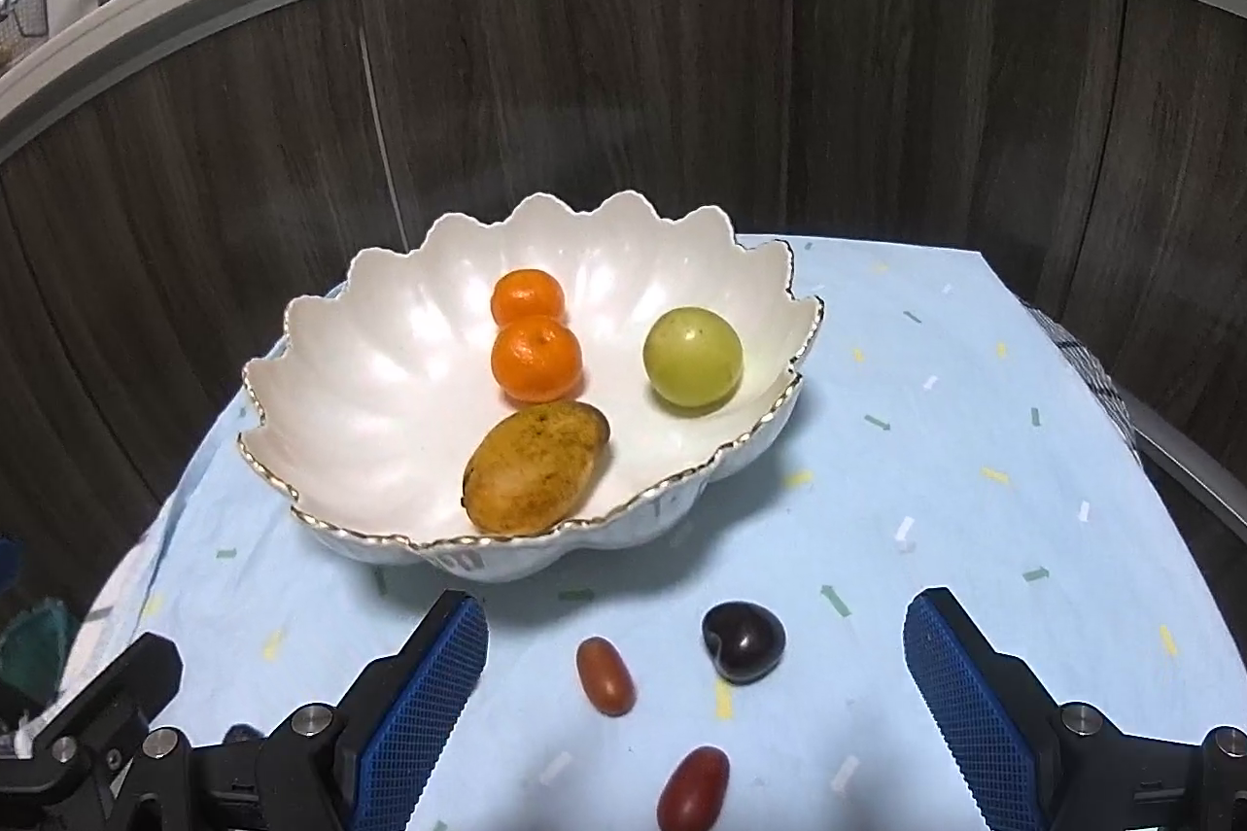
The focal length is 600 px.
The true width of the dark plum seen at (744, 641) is 2.7 cm.
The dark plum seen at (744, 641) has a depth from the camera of 19.1 cm.
